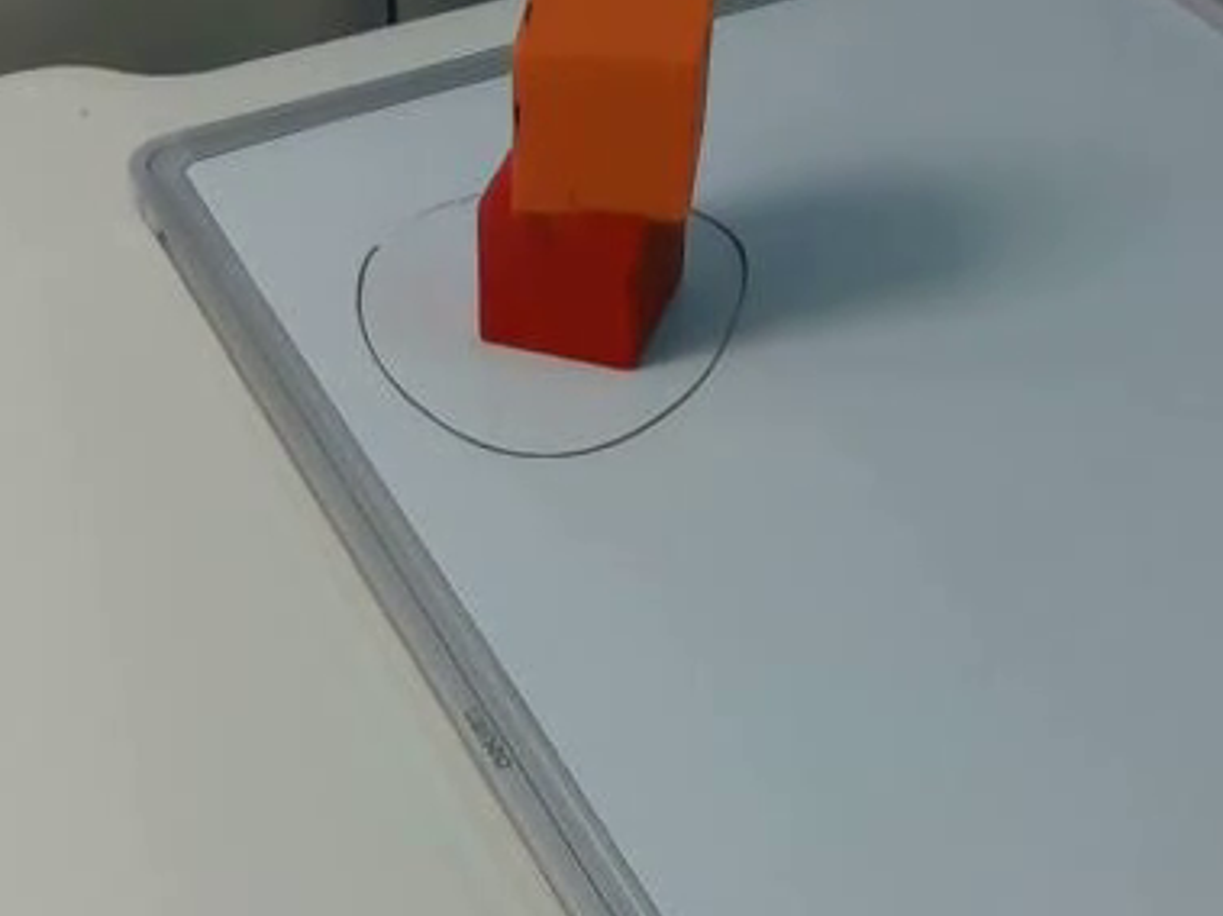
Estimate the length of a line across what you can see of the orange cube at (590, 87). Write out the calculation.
Real size ≈ 5.1 cm
Endpoints: (516, 82), (706, 95)
Size in the image = √((706 − 516)² + (95 − 82)²) = 190 px
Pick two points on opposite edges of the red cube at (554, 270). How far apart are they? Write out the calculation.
Real size ≈ 5.9 cm
Endpoints: (478, 241), (662, 312)
Size in the image = √((662 − 478)² + (312 − 241)²) = 197 px
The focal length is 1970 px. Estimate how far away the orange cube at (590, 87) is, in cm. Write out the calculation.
Depth = focal length × real size ÷ size in the image = 1970 × 5.1 ÷ 190 = 52.9 cm
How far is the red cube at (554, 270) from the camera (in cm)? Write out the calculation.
Depth = focal length × real size ÷ size in the image = 1970 × 5.9 ÷ 197 = 59.0 cm
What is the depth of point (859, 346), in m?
0.603
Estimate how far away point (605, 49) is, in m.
0.526
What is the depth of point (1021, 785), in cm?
48.8
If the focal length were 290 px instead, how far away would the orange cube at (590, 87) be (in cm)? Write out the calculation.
Depth = focal length × real size ÷ size in the image = 290 × 5.1 ÷ 190 = 7.8 cm
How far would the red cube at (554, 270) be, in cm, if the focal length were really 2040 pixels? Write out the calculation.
Depth = focal length × real size ÷ size in the image = 2040 × 5.9 ÷ 197 = 61.1 cm
